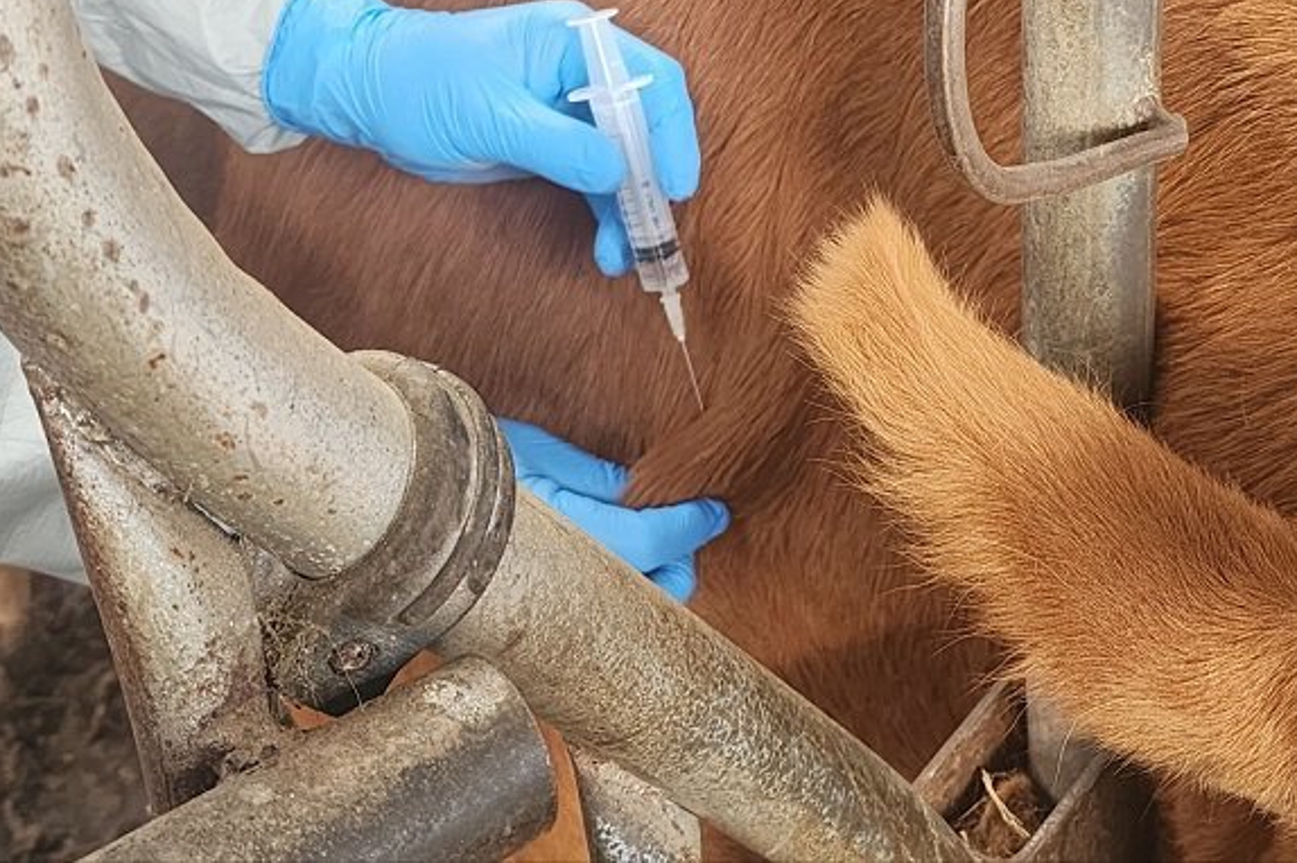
length the syringe seen at [636, 172] please
The length of the syringe seen at [636, 172] is about 159mm.
Any idea how far the syringe seen at [636, 172] is from the blue latex glove seen at [471, 96]?
The direct distance between the syringe seen at [636, 172] and the blue latex glove seen at [471, 96] works out to 74mm.
